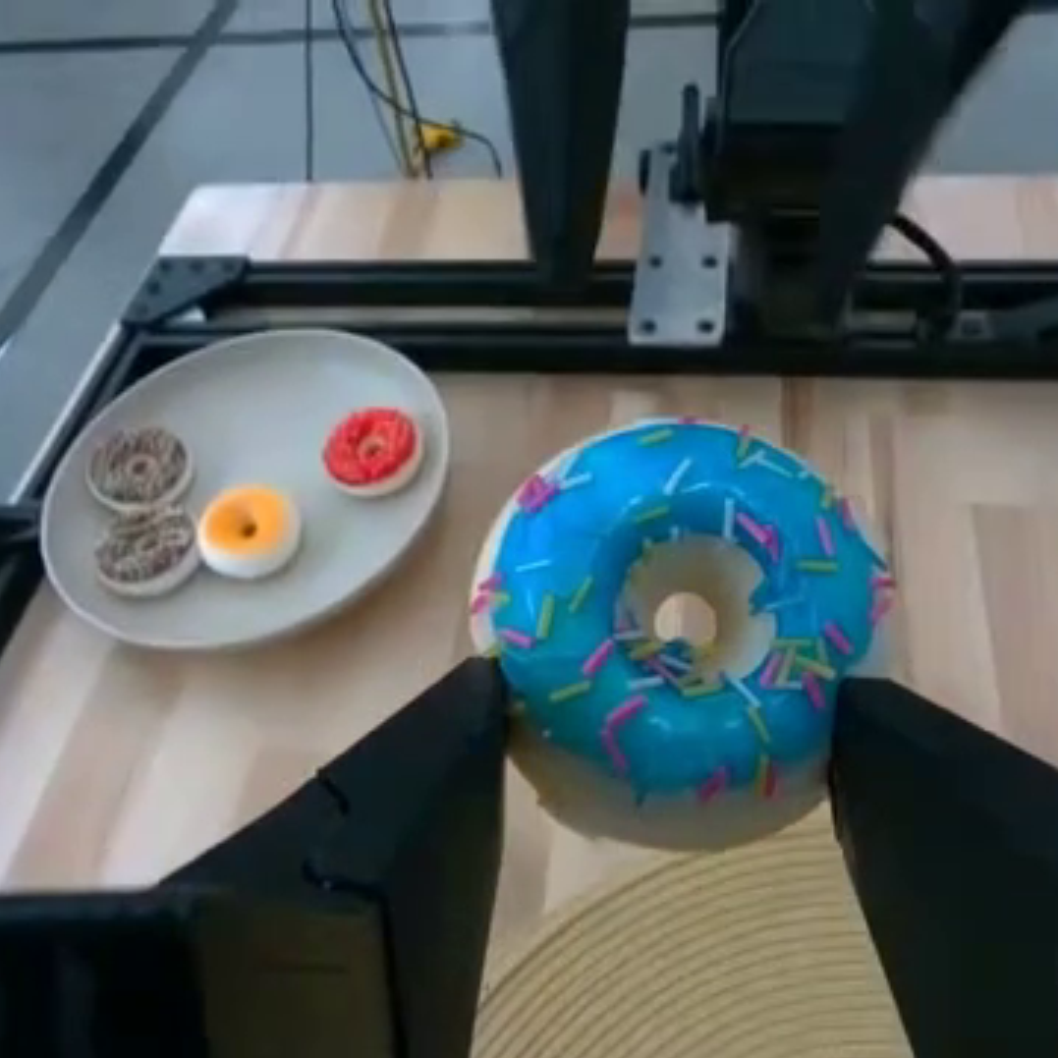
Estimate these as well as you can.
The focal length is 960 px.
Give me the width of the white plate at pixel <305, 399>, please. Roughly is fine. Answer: About 20 centimetres, judging by the image.
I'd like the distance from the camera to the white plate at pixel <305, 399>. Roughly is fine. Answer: Maybe 51 centimetres.
